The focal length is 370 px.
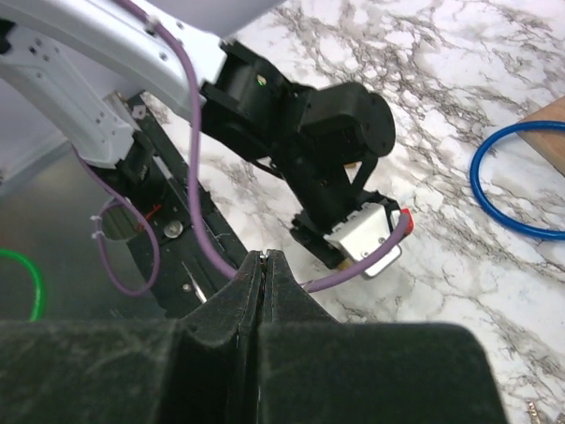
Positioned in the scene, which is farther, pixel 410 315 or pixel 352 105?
pixel 410 315

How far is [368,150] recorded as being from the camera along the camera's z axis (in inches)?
12.04

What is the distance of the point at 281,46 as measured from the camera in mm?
733

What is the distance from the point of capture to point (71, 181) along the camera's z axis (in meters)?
0.688

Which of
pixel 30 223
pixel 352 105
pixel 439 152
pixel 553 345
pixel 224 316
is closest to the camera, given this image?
pixel 224 316

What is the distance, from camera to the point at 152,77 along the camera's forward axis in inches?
11.43

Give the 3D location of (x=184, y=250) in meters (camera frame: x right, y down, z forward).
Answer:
(-0.153, 0.060, 0.574)

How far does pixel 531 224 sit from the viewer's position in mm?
486

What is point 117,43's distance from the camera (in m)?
0.270

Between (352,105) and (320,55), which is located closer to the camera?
(352,105)

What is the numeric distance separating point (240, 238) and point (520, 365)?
1.294 feet

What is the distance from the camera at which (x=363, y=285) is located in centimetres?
49.6

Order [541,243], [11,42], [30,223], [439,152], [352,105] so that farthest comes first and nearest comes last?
[30,223]
[439,152]
[541,243]
[11,42]
[352,105]

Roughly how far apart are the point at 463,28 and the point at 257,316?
2.463 ft

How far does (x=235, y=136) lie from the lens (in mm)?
317

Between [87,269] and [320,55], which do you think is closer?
[87,269]

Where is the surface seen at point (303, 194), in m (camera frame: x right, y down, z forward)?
(0.021, -0.018, 0.373)

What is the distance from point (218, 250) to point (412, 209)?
0.971 feet

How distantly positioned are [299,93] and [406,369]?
33.1 cm

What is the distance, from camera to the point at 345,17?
0.732 meters

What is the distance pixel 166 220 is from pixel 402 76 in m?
0.474

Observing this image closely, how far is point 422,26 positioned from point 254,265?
718mm

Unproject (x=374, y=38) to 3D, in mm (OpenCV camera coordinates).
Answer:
(175, -328, 691)
